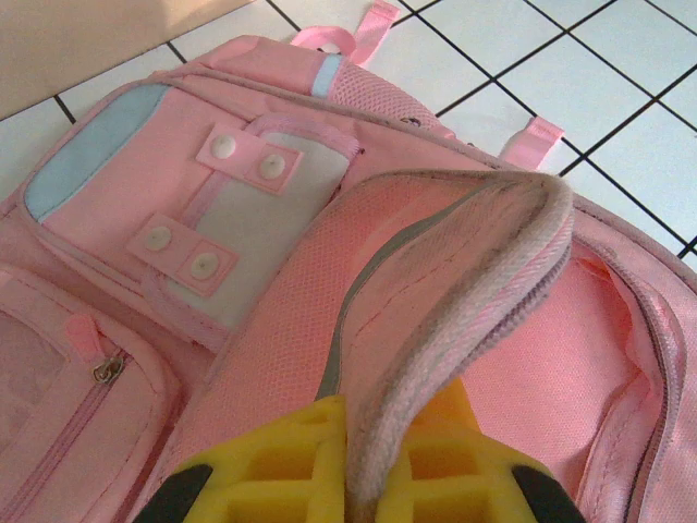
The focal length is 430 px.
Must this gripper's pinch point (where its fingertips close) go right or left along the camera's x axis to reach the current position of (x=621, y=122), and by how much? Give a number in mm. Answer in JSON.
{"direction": "right", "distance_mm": 228}

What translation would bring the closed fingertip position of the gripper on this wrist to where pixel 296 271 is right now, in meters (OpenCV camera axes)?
(-0.024, -0.031, 0.103)

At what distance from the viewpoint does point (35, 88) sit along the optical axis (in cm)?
32.5

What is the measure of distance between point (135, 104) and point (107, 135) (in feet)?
0.094

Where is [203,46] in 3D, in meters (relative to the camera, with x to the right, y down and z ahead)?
(-0.122, -0.186, 0.365)

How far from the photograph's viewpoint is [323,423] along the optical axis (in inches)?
3.14

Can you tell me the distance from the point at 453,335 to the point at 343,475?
26 millimetres

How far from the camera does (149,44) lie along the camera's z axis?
0.357 m

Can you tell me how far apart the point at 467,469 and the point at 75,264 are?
0.259m

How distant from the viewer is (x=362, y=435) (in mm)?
63

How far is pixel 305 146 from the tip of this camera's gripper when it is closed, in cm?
19.8

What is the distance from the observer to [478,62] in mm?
375

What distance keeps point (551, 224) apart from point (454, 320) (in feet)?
0.074

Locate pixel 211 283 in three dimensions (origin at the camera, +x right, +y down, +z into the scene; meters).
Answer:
(-0.073, 0.011, 0.233)

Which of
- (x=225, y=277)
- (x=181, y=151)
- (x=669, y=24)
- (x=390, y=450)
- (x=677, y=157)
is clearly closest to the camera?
(x=390, y=450)

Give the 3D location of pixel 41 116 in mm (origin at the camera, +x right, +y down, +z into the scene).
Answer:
(-235, -114, 329)

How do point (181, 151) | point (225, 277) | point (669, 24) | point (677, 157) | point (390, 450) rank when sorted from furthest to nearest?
1. point (669, 24)
2. point (677, 157)
3. point (181, 151)
4. point (225, 277)
5. point (390, 450)

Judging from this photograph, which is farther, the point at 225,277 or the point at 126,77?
the point at 126,77

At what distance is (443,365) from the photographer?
0.213 feet

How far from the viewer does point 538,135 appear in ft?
1.135

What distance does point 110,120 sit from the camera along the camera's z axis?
280 mm

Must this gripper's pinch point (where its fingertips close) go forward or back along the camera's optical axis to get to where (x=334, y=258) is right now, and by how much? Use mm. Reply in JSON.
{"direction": "forward", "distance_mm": 100}

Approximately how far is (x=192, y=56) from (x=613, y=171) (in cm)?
35.7

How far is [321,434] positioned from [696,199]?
384 mm

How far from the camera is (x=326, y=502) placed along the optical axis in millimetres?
56

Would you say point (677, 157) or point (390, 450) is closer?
point (390, 450)

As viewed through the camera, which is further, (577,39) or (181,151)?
(577,39)
